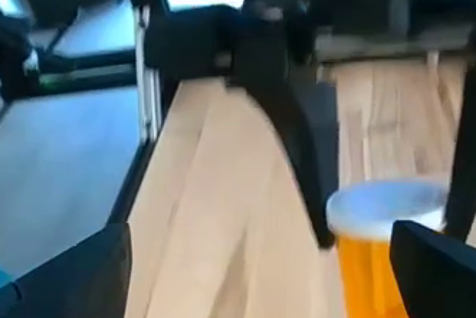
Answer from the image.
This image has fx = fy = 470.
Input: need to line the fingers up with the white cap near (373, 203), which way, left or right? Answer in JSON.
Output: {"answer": "right"}
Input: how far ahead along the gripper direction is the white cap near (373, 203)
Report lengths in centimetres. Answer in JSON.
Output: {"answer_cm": 6.1}
